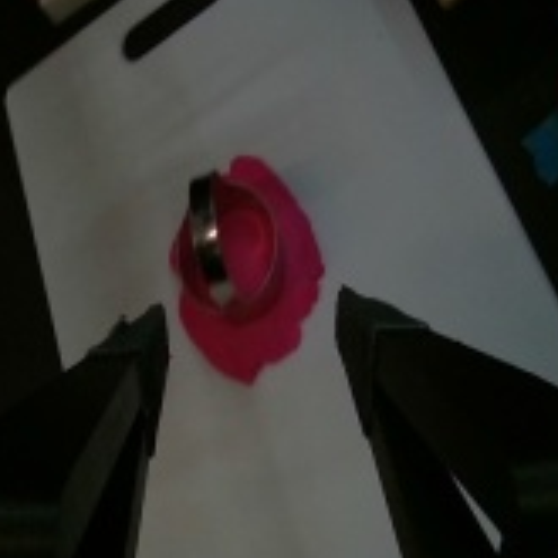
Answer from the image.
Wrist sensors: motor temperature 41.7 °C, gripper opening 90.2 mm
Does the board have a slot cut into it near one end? Yes, it does.
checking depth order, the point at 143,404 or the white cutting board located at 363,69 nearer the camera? point at 143,404
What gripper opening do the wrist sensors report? 90.2 mm
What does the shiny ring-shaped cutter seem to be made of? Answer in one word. Metal
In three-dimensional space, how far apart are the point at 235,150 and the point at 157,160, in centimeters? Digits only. 5.2
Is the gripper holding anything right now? No, its jaws are open and not holding anything.
